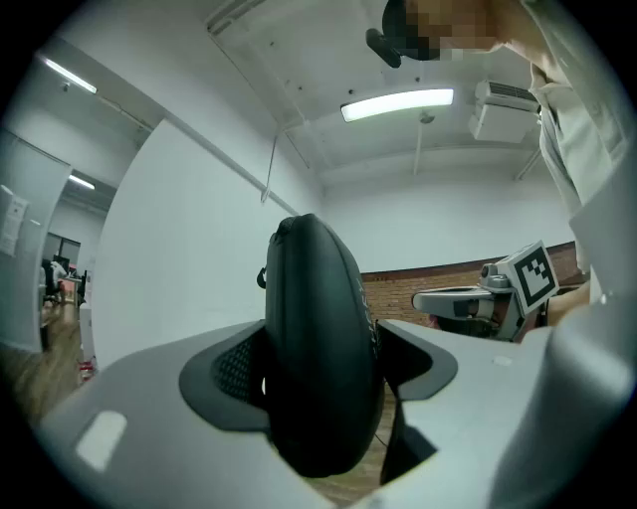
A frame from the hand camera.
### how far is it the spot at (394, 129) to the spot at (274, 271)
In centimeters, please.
about 252.0 cm

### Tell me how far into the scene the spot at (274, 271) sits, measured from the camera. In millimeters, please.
about 108 mm

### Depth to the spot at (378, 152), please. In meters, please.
about 2.018 m

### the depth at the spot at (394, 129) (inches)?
about 63.2 in

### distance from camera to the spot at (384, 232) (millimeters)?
about 2211 mm

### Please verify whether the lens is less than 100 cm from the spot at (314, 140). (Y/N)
N

